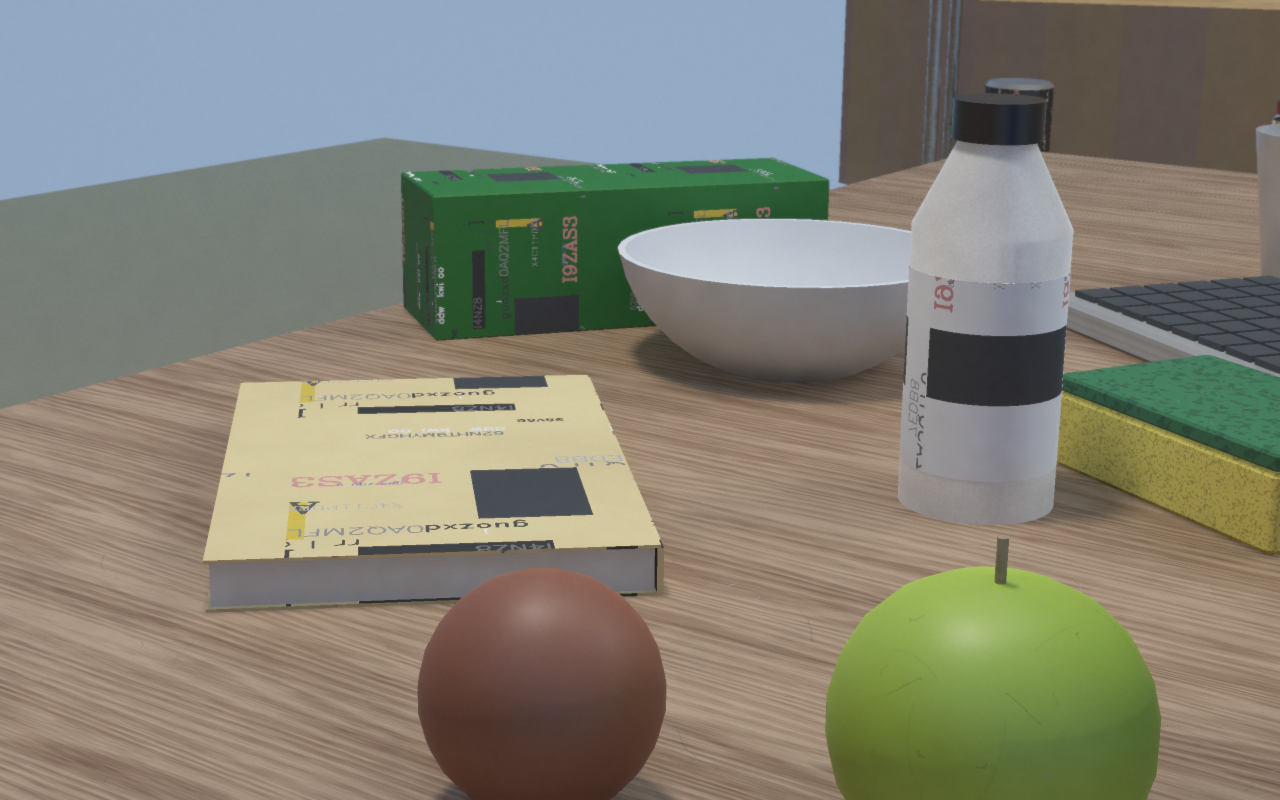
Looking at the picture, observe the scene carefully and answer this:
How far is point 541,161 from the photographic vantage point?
6419 mm

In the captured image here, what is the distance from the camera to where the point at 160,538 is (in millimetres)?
629

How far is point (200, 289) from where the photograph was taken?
4521 mm

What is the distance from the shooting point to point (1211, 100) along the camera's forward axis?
4.725 meters

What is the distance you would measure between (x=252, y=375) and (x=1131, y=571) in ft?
1.260

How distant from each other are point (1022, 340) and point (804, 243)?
282mm

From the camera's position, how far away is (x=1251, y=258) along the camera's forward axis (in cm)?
108.8

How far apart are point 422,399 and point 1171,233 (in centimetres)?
58.8

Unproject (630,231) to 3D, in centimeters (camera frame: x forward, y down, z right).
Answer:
(89.9, -7.7, -0.4)

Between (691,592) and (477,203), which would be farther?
(477,203)

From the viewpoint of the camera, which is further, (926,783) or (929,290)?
(929,290)

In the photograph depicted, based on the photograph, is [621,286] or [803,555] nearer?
[803,555]

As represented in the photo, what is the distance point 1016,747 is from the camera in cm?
39.0

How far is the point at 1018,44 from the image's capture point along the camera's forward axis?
529.4 centimetres

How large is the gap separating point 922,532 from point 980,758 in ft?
0.837

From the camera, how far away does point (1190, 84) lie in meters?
4.777

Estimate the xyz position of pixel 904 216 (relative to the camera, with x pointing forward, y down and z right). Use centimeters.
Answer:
(119.9, -11.2, 16.1)

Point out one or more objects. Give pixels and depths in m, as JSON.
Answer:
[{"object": "box", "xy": [567, 237], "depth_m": 0.890}, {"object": "book", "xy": [421, 493], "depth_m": 0.625}]
